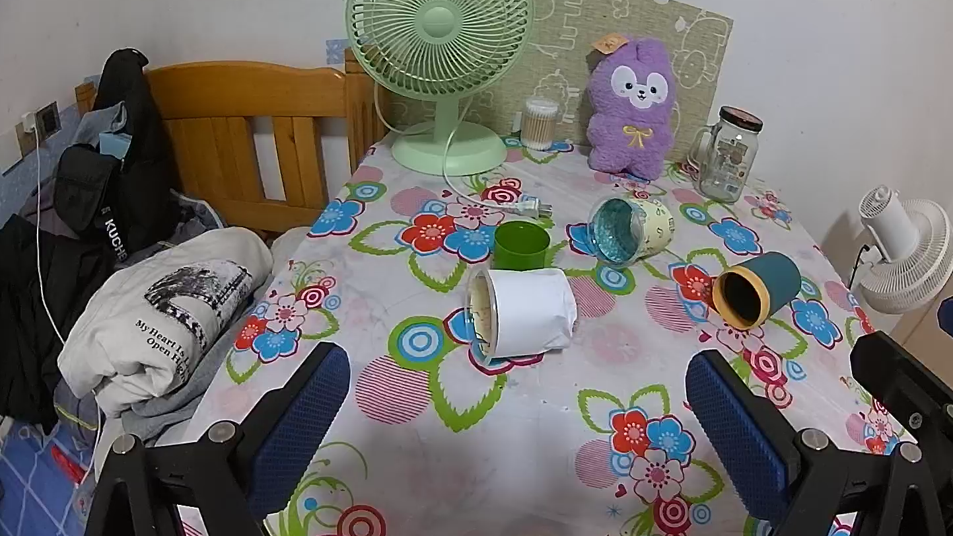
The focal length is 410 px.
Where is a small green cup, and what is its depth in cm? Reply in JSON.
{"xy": [520, 244], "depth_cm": 39.1}
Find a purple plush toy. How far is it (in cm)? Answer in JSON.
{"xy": [630, 86], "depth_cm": 56.3}
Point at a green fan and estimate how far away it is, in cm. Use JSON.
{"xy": [439, 8], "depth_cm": 38.4}
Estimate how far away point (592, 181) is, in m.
0.582
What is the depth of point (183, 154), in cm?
66.7
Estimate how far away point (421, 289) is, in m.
0.364
